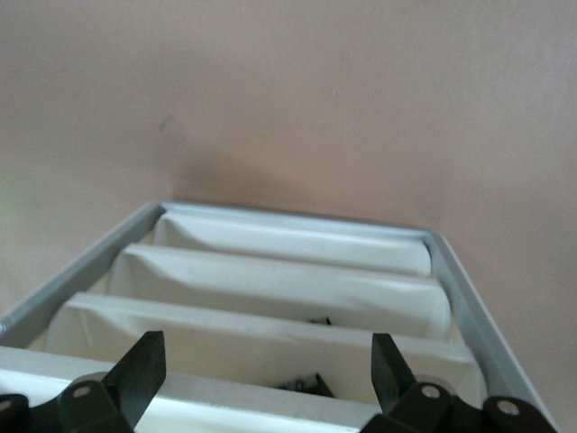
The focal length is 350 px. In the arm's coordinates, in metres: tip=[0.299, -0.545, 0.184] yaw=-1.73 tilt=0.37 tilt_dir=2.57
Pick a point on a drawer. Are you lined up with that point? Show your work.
Drawer: at (270, 339)
Going straight down, the gripper lands at: (310, 203)
Error right in the image ≈ -0.009 m
Error up in the image ≈ -0.028 m
Image right, in the arm's axes = (cos(yaw), sin(yaw)) = (cos(-1.73), sin(-1.73)) = (-0.159, -0.987)
Image up, in the arm's axes = (-sin(yaw), cos(yaw)) = (0.987, -0.159)
Move = error right · image right + error up · image up = -0.009 · (-0.159, -0.987) + (-0.028) · (0.987, -0.159) = (-0.026, 0.013) m
Target = tip + move = (0.299, -0.545) + (-0.026, 0.013) = (0.273, -0.532) m
Distance to move = √((-0.026)² + 0.013²) = 0.029 m
Lined up (within 0.02 m)? 0.029 ≥ 0.02, so no
